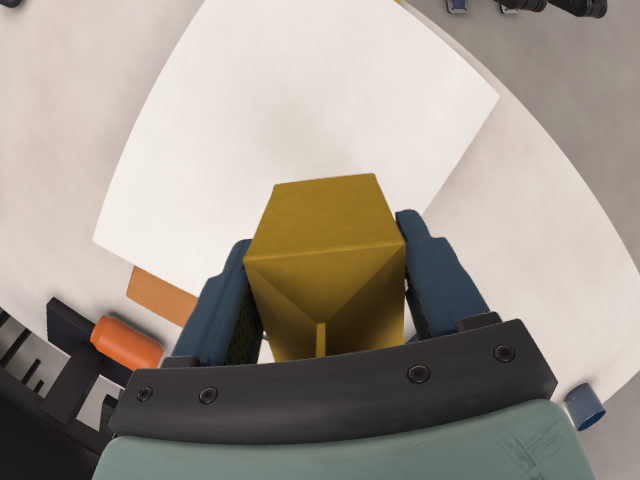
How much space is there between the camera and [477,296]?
8.4 centimetres

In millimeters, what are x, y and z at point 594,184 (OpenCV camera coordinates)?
(1199, -242, 1071)

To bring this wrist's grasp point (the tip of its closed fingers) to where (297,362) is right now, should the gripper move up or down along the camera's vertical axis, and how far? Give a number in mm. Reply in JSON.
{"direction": "down", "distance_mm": 21}

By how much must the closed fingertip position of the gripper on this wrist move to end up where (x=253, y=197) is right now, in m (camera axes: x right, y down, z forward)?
(-0.059, -0.040, 0.114)

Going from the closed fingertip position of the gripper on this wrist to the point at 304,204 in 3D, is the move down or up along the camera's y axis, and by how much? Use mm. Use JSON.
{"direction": "up", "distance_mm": 21}

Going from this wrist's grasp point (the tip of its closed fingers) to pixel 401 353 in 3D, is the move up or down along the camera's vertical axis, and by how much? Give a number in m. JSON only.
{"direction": "down", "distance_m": 0.018}

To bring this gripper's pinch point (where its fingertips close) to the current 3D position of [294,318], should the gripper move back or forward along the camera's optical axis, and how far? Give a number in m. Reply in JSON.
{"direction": "back", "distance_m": 0.059}

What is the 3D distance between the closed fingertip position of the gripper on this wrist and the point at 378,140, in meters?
0.15

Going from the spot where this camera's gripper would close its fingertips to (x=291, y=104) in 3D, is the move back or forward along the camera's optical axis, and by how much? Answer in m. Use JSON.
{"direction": "forward", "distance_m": 0.089}

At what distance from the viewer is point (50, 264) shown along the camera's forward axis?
40.9 cm

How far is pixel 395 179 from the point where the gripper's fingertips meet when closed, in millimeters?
151

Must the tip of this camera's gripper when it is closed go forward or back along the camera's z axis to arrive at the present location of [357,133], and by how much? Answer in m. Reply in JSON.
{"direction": "forward", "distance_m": 0.105}

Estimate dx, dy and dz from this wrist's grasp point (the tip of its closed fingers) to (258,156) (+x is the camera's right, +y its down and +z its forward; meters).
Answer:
(-0.053, -0.072, 0.102)

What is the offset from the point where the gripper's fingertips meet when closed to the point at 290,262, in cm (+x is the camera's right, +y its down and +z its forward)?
(-1.4, 0.3, -4.2)

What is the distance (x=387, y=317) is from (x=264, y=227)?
6.2 centimetres

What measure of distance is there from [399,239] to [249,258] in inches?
2.08

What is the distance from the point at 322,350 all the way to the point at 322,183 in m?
0.12

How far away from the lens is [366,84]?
0.797ft

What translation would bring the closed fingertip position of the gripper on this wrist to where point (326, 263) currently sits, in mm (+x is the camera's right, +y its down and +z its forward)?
(-2, 3, -44)

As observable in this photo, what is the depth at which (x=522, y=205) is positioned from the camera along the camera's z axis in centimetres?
35.3
